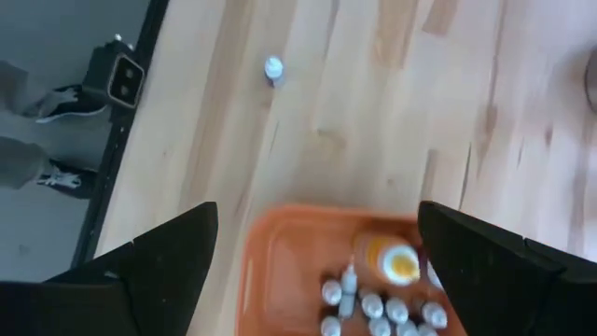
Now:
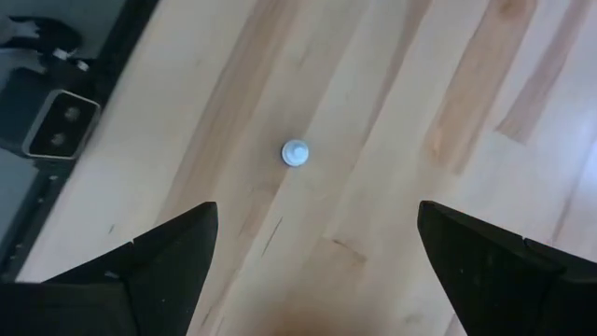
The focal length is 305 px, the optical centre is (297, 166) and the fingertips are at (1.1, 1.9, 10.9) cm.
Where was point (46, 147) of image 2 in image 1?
[118, 93]
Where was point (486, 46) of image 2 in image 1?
out of view
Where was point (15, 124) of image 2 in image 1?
[101, 78]
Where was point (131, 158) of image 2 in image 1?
[169, 103]
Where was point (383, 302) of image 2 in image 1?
[368, 172]
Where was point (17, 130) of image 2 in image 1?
[102, 81]
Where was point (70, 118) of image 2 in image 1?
[129, 77]
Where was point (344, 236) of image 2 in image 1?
[326, 127]
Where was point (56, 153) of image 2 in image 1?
[125, 99]
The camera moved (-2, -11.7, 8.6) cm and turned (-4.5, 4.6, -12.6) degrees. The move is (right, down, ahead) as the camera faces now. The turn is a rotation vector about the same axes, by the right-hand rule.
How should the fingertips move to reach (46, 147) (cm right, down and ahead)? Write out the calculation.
Same point in image 1: (118, 93)
Lens distortion: small
With the camera's turn undone = (118, 93) rotated by (4.5, -4.6, 12.6) degrees = (103, 19)
Disparity in y = 19 - 147 = -128 px
Pixels from centre = 19 - 166 = -147 px
Depth = (focal length · move down - pixels from centre · move ahead) / disparity = (305 · (-11.7) - (-147) · 8.6) / (-128) = (-3568.5 - (-1264.2)) / (-128) = -2304.3 / (-128) = 18.0 cm
Right of the camera ≈ -15.1 cm
Down from the camera ≈ -1.2 cm
Offset = (right, down, depth) - fingertips = (-15.1, -1.2, 18.0) - (1.1, 1.9, 10.9) = (-16.2, -3.1, 7.1) cm
Between the fingers? no
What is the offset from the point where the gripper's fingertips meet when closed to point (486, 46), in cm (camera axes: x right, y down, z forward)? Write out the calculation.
Same point in image 1: out of view, so can't triangulate
Depth by eye ≈ 25.3 cm
Right of the camera ≈ 15.9 cm
Down from the camera ≈ -10.2 cm
Offset = (right, down, depth) - fingertips = (15.9, -10.2, 25.3) - (1.1, 1.9, 10.9) = (14.8, -12.1, 14.4) cm
Between the fingers? no
